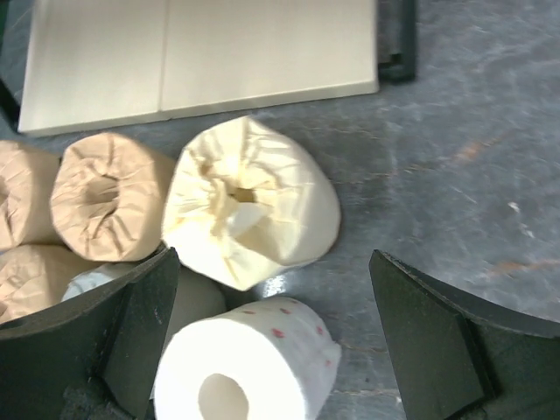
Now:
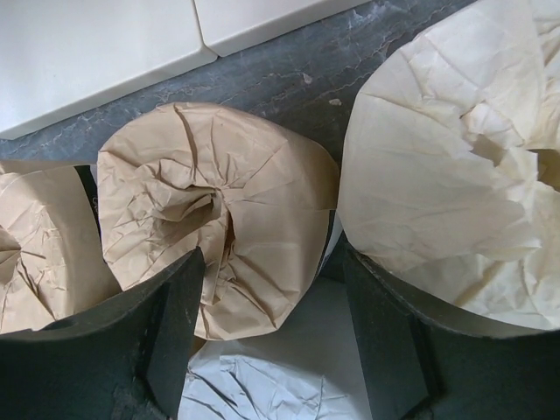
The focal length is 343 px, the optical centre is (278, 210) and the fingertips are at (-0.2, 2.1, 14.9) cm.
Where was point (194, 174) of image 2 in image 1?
[108, 169]
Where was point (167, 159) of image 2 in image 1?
[97, 158]
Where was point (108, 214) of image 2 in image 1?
[59, 180]
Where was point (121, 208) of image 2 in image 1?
[67, 178]
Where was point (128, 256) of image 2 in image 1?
[61, 204]
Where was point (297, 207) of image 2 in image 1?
[149, 195]
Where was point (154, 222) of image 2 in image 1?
[81, 189]
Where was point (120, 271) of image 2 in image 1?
[54, 212]
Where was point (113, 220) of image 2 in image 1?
[61, 184]
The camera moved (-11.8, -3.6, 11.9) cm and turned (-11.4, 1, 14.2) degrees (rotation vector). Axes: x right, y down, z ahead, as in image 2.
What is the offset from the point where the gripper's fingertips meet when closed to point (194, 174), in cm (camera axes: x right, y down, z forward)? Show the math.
Same point in image 1: (108, 169)
Lens distortion: small
Without the rotation = (108, 169) rotated by (11.4, -1, -14.2) degrees = (81, 144)
Shift in x = 81 − 194 = -113 px
Pixels from centre = 81 − 278 = -197 px
Depth = (focal length × move right − pixels from centre × move ahead) ÷ shift = (343 × (-11.8) − (-197) × 11.9) ÷ (-113) = (-4047.4 − (-2344.3)) ÷ (-113) = -1703.1 ÷ (-113) = 15.1 cm
Right of the camera = (x − centre x) × depth ÷ focal length = (194 − 278) × 15.1 ÷ 343 = -3.7 cm
Down from the camera = (y − centre y) × depth ÷ focal length = (174 − 210) × 15.1 ÷ 343 = -1.6 cm
From the fingertips = (right, down, depth) − fingertips = (-3.7, -1.6, 15.1) − (-0.2, 2.1, 14.9) = (-3.5, -3.7, 0.2) cm
Between the fingers? no
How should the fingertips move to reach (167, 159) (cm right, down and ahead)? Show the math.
Same point in image 1: (97, 158)
Lens distortion: small
Without the rotation = (97, 158) rotated by (11.4, -1, -14.2) degrees = (66, 135)
Shift in x = 66 − 167 = -101 px
Pixels from centre = 66 − 278 = -212 px
Depth = (focal length × move right − pixels from centre × move ahead) ÷ shift = (343 × (-11.8) − (-212) × 11.9) ÷ (-101) = (-4047.4 − (-2522.8)) ÷ (-101) = -1524.6 ÷ (-101) = 15.1 cm
Right of the camera = (x − centre x) × depth ÷ focal length = (167 − 278) × 15.1 ÷ 343 = -4.9 cm
Down from the camera = (y − centre y) × depth ÷ focal length = (159 − 210) × 15.1 ÷ 343 = -2.2 cm
From the fingertips = (right, down, depth) − fingertips = (-4.9, -2.2, 15.1) − (-0.2, 2.1, 14.9) = (-4.7, -4.3, 0.2) cm
Between the fingers? no
